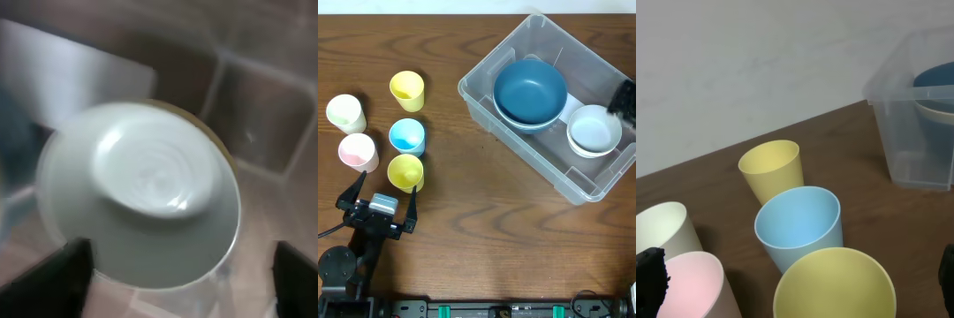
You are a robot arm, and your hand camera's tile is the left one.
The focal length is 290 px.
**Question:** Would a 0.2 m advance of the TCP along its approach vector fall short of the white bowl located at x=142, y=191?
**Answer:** No.

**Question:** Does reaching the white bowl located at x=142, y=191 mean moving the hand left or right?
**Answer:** Left.

